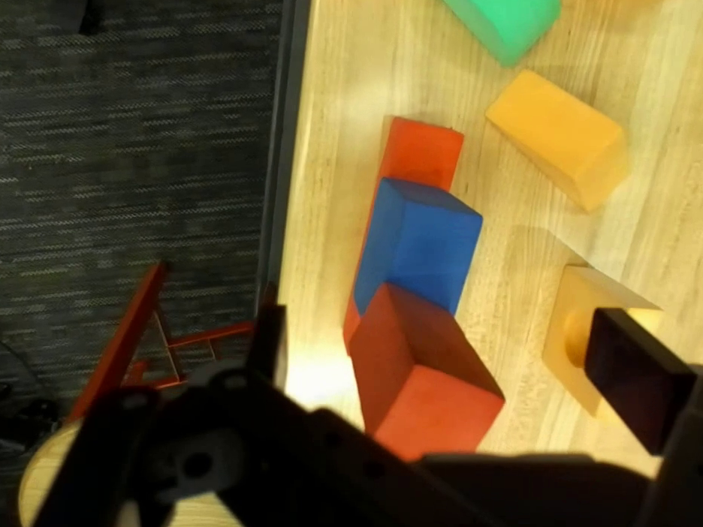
what is distance of the yellow wedge @ 560,134 to the camera
(A) 49.9 centimeters
(B) 20.2 centimeters
(C) 78.3 centimeters
(D) 31.8 centimeters
D
what is distance of pixel 393,29 to the camera
(A) 4.5 centimeters
(B) 8.7 centimeters
(C) 32.5 centimeters
(D) 16.8 centimeters
C
what is distance of the orange block @ 439,408 to the camera
(A) 79.7 centimeters
(B) 18.8 centimeters
(C) 38.7 centimeters
(D) 9.1 centimeters
B
what is distance of pixel 37,486 to the camera
(A) 74.4 centimeters
(B) 38.3 centimeters
A
